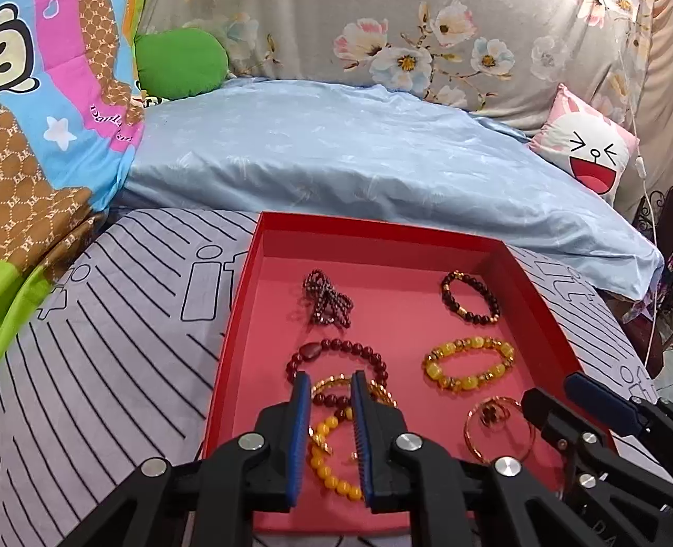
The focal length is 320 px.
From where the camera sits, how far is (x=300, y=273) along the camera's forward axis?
0.945 ft

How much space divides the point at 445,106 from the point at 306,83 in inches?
19.42

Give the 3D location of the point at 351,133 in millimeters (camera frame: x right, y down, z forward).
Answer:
(28, -265, 572)

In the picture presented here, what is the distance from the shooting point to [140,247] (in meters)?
0.29

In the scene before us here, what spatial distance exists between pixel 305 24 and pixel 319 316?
1.06m

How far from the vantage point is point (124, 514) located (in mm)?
44

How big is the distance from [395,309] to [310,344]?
0.09 meters

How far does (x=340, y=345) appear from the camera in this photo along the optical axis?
0.23 meters

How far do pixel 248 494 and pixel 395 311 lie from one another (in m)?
0.22

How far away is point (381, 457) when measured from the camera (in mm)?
72

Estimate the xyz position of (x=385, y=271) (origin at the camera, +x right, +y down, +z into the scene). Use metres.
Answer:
(0.047, -0.002, 0.307)

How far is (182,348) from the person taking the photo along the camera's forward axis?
0.693ft

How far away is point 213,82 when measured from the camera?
2.794 ft

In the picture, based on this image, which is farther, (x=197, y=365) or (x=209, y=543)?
(x=197, y=365)

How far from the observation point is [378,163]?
45.8cm

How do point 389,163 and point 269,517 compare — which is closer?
point 269,517

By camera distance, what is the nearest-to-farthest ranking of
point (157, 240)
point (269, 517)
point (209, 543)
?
point (209, 543) → point (269, 517) → point (157, 240)

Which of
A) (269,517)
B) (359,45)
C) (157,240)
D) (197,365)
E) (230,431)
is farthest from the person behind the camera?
(359,45)

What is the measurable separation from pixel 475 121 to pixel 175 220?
41.77 inches

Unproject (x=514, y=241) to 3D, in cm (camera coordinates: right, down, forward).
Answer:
(29.1, -5.6, 47.1)

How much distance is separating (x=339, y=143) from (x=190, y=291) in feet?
1.21

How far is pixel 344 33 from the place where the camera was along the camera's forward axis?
0.88 m

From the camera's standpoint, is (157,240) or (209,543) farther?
(157,240)
